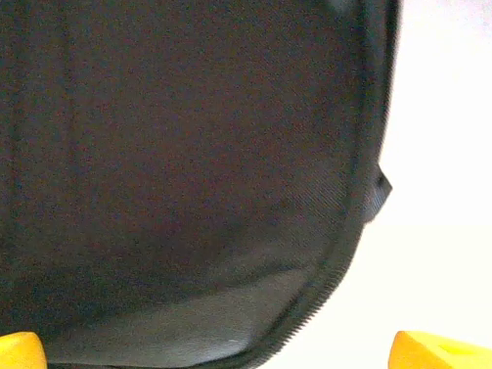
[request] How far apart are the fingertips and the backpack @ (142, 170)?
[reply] roughly 11.7 cm
